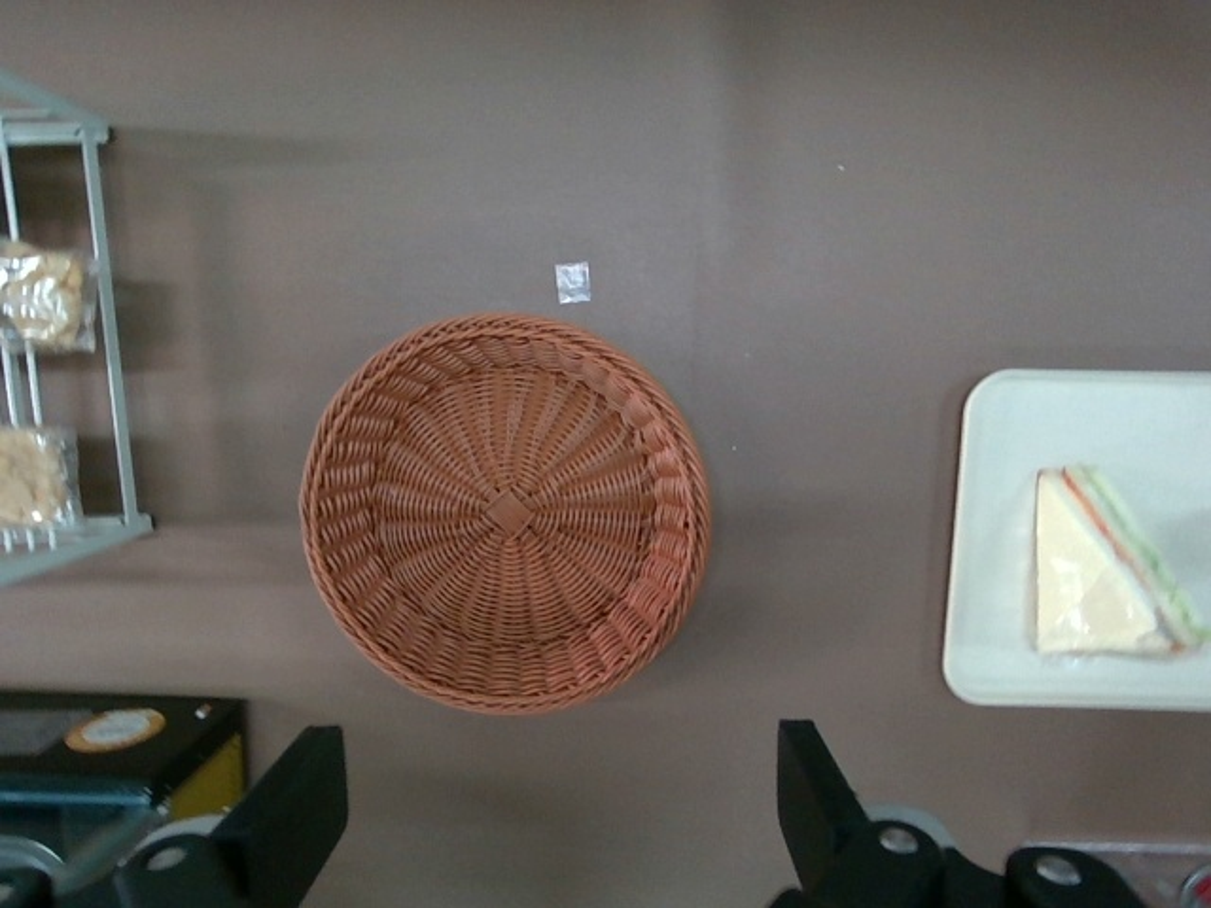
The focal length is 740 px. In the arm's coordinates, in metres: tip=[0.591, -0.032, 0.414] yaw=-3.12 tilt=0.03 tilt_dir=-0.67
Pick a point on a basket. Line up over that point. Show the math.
Basket: at (506, 509)
Going straight down, the gripper lands at: (605, 457)
Offset right in the image ≈ -0.077 m
Offset up in the image ≈ -0.039 m
Image right, in the arm's axes = (cos(yaw), sin(yaw)) = (cos(-3.12), sin(-3.12)) = (-1.000, -0.022)
Image up, in the arm's axes = (-sin(yaw), cos(yaw)) = (0.022, -1.000)
Move = offset right × image right + offset up × image up = -0.077 × (-1.000, -0.022) + (-0.039) × (0.022, -1.000) = (0.076, 0.041) m
Target = tip + move = (0.591, -0.032) + (0.076, 0.041) = (0.667, 0.009) m
Length of the move = √(0.076² + 0.041²) = 0.086 m
Lined up before moving (within 0.02 m)? 0.086 ≥ 0.02, so no
